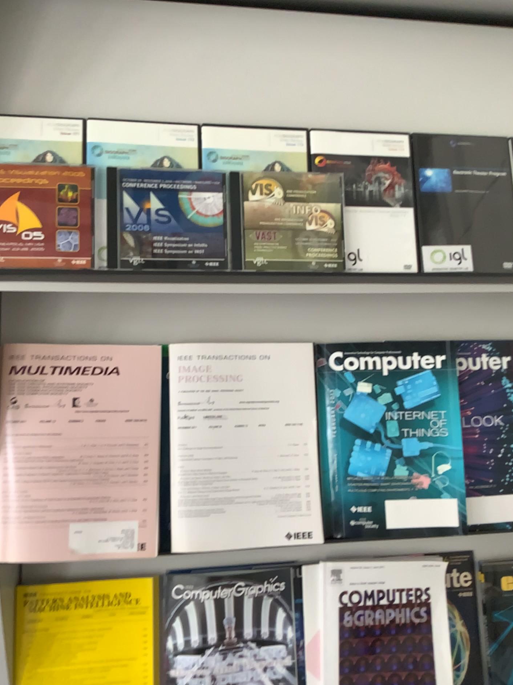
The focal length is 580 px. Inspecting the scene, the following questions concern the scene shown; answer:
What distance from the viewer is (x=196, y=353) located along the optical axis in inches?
31.3

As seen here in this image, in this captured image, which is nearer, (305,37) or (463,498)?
(305,37)

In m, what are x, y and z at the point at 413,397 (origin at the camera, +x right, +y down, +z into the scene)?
(0.23, 0.08, 0.84)

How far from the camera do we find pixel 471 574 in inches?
38.7

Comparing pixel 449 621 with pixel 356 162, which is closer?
pixel 356 162

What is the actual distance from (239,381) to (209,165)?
290 mm

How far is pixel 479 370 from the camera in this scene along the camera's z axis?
2.85ft

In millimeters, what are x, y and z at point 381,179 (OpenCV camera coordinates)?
(159, -208, 735)

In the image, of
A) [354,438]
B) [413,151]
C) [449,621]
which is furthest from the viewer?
[449,621]

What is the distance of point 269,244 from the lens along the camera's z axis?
2.27ft

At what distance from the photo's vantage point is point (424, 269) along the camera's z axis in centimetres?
73

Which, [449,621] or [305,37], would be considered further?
[449,621]

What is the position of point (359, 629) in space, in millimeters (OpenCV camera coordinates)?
(164, 456, 926)

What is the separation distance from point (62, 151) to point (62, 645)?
0.70m

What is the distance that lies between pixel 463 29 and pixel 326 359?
50 centimetres

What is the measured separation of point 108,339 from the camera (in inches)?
32.2

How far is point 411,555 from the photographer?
0.97 metres

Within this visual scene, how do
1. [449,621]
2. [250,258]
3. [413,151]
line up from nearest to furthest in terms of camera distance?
[250,258] → [413,151] → [449,621]

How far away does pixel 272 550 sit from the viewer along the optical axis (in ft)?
3.02

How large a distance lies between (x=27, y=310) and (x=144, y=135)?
0.29 metres

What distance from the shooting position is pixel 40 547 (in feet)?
2.41

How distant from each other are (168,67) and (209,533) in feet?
1.99

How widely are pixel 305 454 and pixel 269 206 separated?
342 mm
